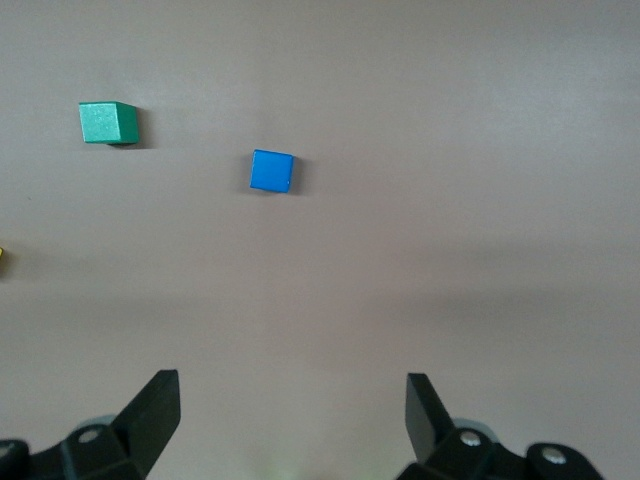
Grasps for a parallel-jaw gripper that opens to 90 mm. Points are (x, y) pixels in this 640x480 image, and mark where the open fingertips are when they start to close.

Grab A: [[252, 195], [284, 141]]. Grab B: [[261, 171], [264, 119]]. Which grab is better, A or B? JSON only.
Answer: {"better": "A", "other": "finger_hits_object"}

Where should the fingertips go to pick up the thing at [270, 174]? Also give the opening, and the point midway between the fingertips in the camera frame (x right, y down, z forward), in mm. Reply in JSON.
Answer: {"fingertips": [[248, 167], [300, 175]], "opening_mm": 72, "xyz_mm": [-65, -96, 528]}

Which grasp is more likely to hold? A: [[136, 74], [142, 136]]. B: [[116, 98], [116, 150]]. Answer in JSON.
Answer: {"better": "B", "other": "slips"}

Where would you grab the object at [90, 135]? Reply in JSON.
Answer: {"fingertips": [[113, 156], [115, 92]]}

